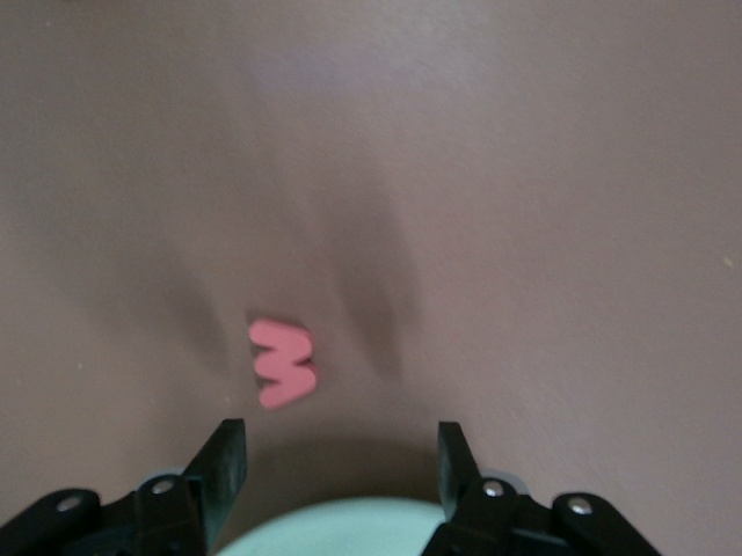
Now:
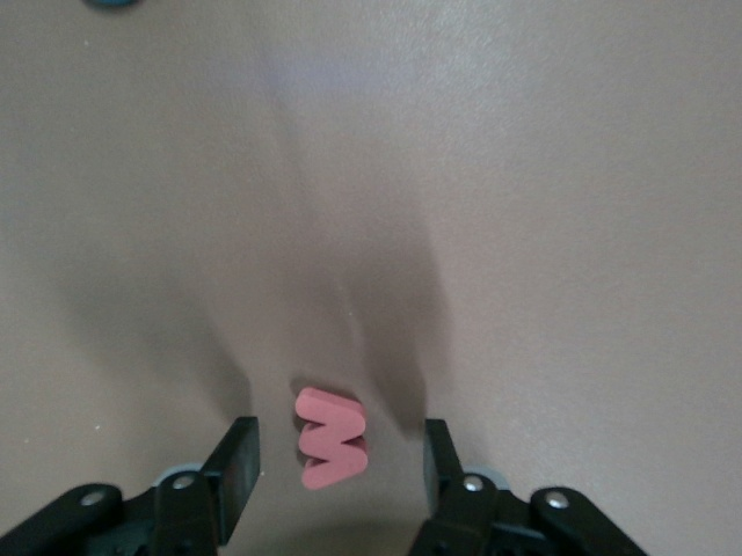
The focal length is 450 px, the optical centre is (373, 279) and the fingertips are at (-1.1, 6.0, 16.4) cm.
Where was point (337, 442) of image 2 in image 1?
[287, 364]
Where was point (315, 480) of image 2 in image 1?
[270, 399]
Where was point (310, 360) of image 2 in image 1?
[263, 296]
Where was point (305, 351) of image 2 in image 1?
[260, 290]
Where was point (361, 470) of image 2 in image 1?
[310, 390]
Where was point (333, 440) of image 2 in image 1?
[284, 363]
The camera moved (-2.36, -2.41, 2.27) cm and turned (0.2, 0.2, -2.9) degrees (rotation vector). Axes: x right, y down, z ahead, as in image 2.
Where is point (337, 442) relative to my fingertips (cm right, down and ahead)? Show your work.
Same point in image 1: (287, 364)
Lens distortion: small
Without the rotation = (287, 364) rotated by (-0.2, -0.2, 2.9) degrees = (281, 361)
Parallax in y = 361 - 442 = -81 px
Pixels from centre = 361 - 279 = 82 px
Depth = (focal length · move down - pixels from centre · move ahead) / parallax = (450 · (-2.41) - 82 · 2.27) / (-81) = (-1084.5 - 186.14) / (-81) = -1270.64 / (-81) = 15.7 cm
Right of the camera = (x - centre x) · depth / focal length = (337 - 373) · 15.7 / 450 = -1.3 cm
Down from the camera = (y - centre y) · depth / focal length = (442 - 279) · 15.7 / 450 = 5.7 cm
Offset = (right, down, depth) - fingertips = (-1.3, 5.7, 15.7) - (-1.1, 6.0, 16.4) = (-0.2, -0.3, -0.7) cm
Would the fingertips close on that exact spot? yes
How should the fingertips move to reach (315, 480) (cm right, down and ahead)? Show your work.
Same point in image 1: (270, 399)
Lens distortion: small
Without the rotation = (270, 399) rotated by (-0.2, -0.2, 2.9) degrees = (262, 395)
Parallax in y = 395 - 480 = -85 px
Pixels from centre = 395 - 279 = 116 px
Depth = (focal length · move down - pixels from centre · move ahead) / parallax = (450 · (-2.41) - 116 · 2.27) / (-85) = (-1084.5 - 263.32) / (-85) = -1347.82 / (-85) = 15.9 cm
Right of the camera = (x - centre x) · depth / focal length = (315 - 373) · 15.9 / 450 = -2.0 cm
Down from the camera = (y - centre y) · depth / focal length = (480 - 279) · 15.9 / 450 = 7.1 cm
Offset = (right, down, depth) - fingertips = (-2.0, 7.1, 15.9) - (-1.1, 6.0, 16.4) = (-0.9, 1.1, -0.5) cm
Would the fingertips close on that exact spot? maybe
